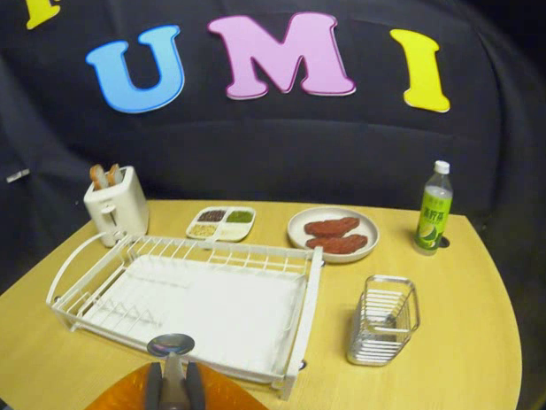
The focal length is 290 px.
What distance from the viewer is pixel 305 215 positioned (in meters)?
0.696

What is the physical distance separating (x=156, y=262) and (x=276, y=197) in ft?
1.450

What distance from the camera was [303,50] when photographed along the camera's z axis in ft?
2.214

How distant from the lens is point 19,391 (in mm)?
223

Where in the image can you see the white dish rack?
(285, 310)

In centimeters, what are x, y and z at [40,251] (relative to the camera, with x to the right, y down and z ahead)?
(-88.5, 17.8, 84.1)

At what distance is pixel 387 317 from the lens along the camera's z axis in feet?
1.295

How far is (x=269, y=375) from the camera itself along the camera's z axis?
26.0cm

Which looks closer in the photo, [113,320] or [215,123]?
[113,320]

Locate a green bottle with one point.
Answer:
(434, 210)

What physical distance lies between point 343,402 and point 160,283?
15.62 inches

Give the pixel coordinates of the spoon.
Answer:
(172, 367)

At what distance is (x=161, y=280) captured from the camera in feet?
1.635

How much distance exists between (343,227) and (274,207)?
0.221 meters

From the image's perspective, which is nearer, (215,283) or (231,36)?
(215,283)

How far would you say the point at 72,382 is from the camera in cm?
27.0

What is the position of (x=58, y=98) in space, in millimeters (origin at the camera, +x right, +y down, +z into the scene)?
(-681, -471, 746)

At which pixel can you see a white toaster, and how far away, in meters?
(116, 205), 0.580 meters

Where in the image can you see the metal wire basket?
(382, 321)

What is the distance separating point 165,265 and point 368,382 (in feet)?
1.474

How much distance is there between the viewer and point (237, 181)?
0.868m

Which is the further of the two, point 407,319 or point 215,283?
point 215,283
